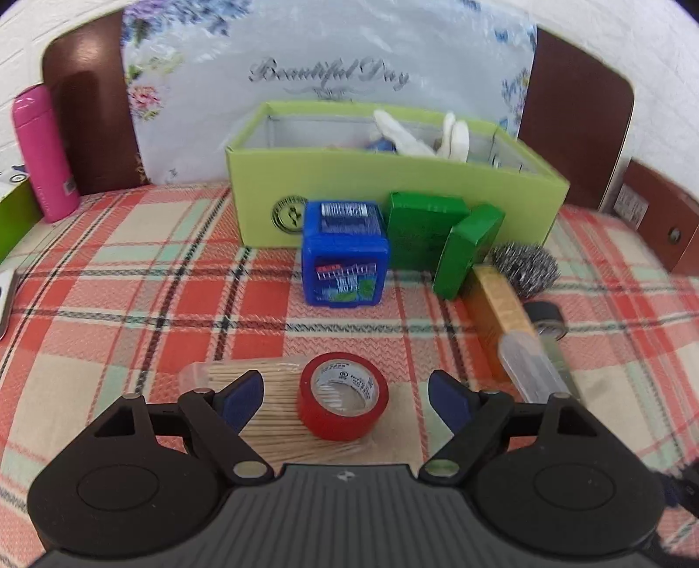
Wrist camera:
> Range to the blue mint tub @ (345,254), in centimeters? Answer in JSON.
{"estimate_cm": 19.3}
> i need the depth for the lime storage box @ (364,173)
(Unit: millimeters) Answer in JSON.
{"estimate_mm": 217}
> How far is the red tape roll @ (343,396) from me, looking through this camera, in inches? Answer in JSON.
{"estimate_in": 7.1}
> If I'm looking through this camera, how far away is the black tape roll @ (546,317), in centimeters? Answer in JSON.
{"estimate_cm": 20.1}
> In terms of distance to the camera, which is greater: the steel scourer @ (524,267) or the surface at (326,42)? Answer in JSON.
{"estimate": "surface at (326,42)"}
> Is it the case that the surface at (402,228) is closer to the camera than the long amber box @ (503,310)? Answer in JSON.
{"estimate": false}
